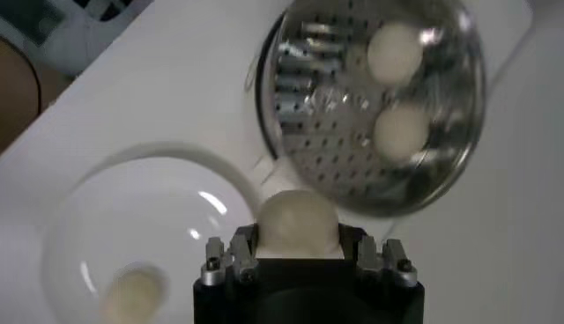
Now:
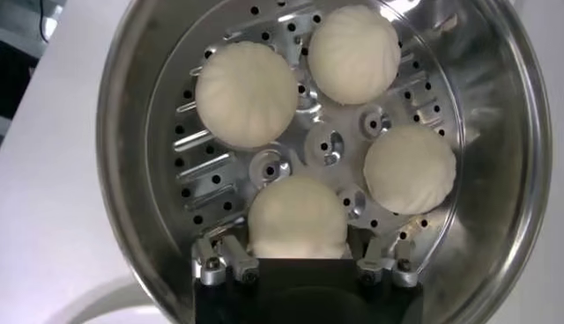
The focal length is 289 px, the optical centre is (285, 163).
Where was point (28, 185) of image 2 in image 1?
[142, 54]
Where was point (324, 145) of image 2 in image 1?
[359, 99]
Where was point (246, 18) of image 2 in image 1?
[344, 7]
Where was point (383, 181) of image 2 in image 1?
[386, 129]
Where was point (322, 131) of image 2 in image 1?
[361, 90]
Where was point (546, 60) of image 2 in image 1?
[499, 117]
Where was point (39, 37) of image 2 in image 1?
out of view
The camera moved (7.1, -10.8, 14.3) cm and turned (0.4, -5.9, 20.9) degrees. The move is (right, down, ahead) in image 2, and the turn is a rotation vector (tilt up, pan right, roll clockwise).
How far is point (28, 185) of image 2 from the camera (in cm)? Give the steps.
Match in image 1: (142, 54)
Lens distortion: small
Corrected for the turn = (142, 54) rotated by (-0.4, 5.9, -20.9) degrees = (150, 111)
Shift in x = 150 - 28 = 122 px
Pixels from centre = 150 - 285 = -135 px
Depth = (focal length * move right - pixels from centre * move ahead) / shift = (289 * 7.1 - (-135) * 14.3) / 122 = (2051.9 - (-1930.5)) / 122 = 3982.4 / 122 = 32.6 cm
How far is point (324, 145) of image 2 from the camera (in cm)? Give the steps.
Match in image 1: (359, 99)
Lens distortion: small
Corrected for the turn = (359, 99) rotated by (-0.4, 5.9, -20.9) degrees = (362, 71)
Shift in y = 71 - 145 = -74 px
Pixels from centre = 71 - 163 = -92 px
Depth = (focal length * move down - pixels from centre * move ahead) / shift = (289 * (-10.8) - (-92) * 14.3) / (-74) = (-3121.2 - (-1315.6)) / (-74) = -1805.6 / (-74) = 24.4 cm
